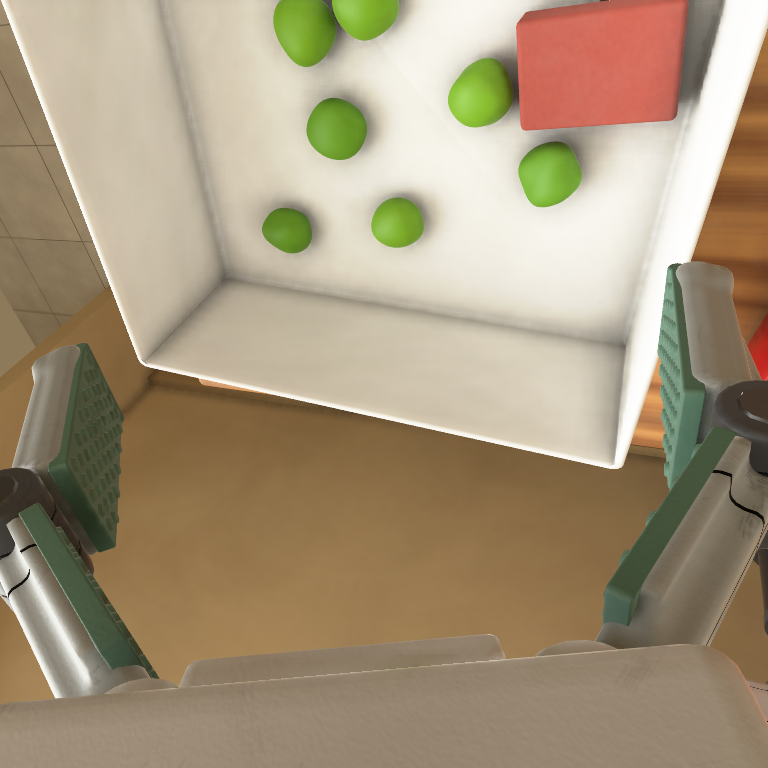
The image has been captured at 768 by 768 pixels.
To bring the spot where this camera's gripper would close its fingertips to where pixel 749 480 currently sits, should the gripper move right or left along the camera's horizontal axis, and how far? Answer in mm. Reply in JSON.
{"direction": "right", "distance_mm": 59}

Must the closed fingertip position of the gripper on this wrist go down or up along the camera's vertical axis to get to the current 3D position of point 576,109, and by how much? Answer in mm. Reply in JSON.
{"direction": "up", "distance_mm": 228}

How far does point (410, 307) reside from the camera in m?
0.792

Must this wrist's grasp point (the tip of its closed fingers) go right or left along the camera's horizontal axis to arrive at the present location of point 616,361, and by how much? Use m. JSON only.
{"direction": "right", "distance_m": 0.261}

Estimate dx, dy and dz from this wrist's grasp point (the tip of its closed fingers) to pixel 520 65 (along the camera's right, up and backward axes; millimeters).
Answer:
(119, 262, -380)

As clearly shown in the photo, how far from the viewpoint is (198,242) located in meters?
0.787

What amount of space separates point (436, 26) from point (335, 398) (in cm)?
37.0

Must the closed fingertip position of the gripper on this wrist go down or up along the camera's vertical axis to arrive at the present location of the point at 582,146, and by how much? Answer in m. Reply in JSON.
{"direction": "up", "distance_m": 0.217}

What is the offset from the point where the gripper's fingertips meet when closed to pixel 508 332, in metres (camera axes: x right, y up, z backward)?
(0.150, 0.051, -0.591)

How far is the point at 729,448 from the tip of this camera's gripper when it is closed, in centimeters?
8.5

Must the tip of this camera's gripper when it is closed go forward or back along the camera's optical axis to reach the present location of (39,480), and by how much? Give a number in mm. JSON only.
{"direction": "back", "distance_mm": 44}

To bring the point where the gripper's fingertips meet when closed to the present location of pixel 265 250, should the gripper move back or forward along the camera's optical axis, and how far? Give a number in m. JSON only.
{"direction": "forward", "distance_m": 0.654}

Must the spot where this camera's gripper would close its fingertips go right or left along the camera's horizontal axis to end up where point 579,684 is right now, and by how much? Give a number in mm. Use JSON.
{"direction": "right", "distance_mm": 20}

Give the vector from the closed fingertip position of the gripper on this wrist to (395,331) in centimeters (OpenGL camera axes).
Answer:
(1.6, 5.3, -60.0)

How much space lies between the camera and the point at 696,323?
12.2 cm

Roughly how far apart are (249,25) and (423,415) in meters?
0.430

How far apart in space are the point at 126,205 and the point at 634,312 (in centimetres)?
55.4

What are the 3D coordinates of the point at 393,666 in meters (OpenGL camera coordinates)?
(0.001, -0.029, -0.065)

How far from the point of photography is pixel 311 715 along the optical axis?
57mm

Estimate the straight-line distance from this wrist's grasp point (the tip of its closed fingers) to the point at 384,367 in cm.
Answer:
55.1
